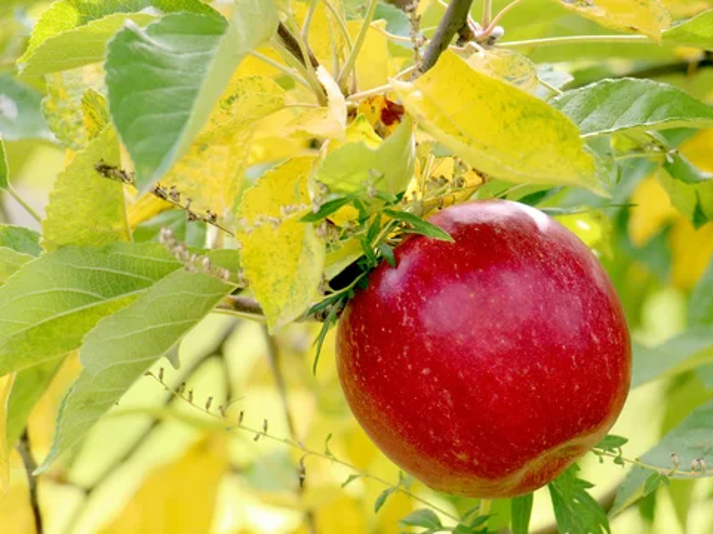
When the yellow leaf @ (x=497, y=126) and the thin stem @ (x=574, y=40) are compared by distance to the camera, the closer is the yellow leaf.
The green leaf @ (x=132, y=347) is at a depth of 47.0 centimeters.
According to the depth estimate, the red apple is 45.7 centimeters from the camera.
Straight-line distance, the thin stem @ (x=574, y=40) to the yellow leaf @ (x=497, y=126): 9.3 centimeters.
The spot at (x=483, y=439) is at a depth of 46.4 centimeters.
